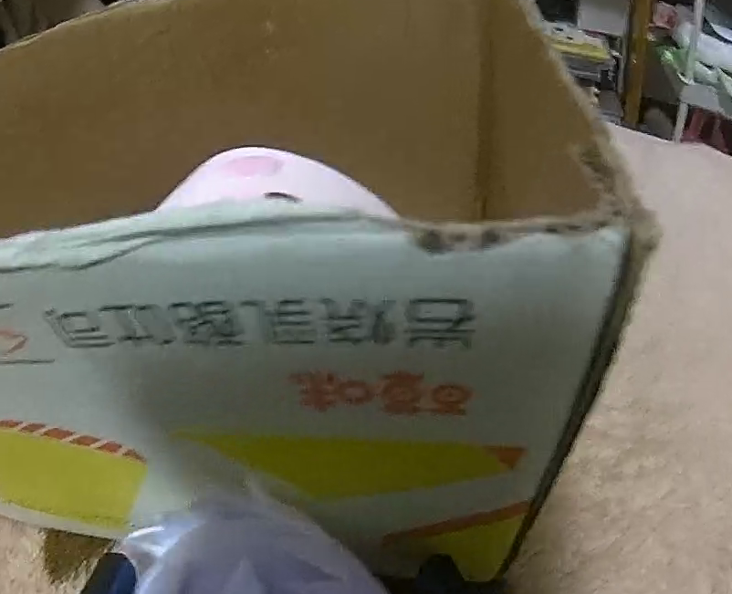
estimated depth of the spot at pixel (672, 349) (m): 0.185
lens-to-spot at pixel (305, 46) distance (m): 0.176
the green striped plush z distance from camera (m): not in view
